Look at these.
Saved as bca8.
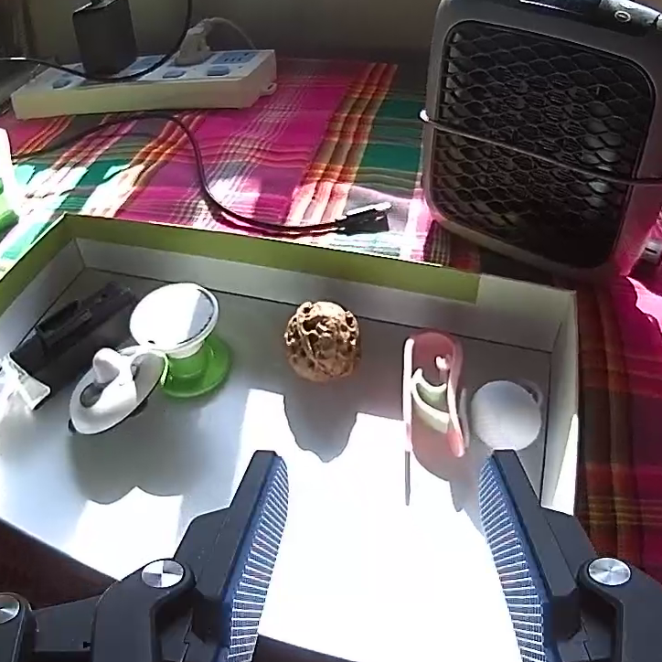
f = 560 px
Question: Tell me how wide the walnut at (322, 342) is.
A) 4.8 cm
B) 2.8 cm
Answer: B) 2.8 cm

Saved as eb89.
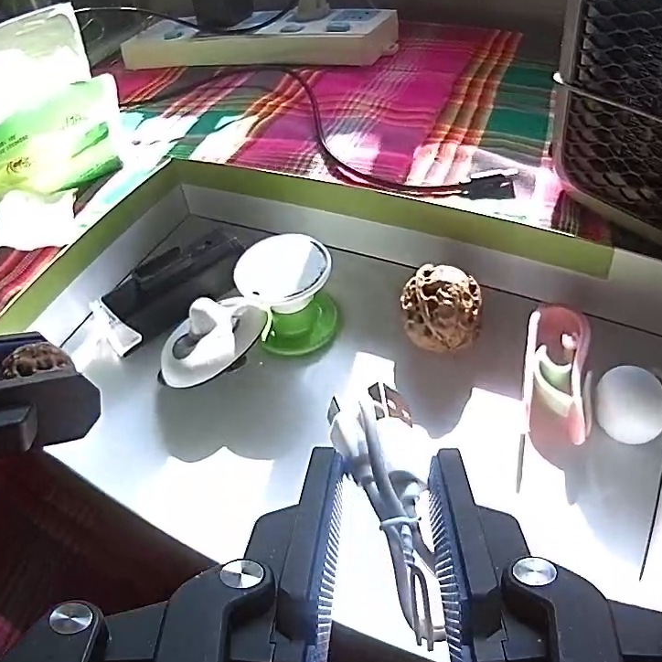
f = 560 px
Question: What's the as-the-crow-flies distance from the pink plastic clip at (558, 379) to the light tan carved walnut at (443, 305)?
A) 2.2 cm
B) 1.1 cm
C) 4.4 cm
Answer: C) 4.4 cm

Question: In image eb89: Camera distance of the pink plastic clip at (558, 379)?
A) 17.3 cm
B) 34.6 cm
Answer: A) 17.3 cm

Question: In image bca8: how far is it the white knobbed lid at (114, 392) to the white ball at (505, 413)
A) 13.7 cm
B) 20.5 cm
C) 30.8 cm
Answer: A) 13.7 cm

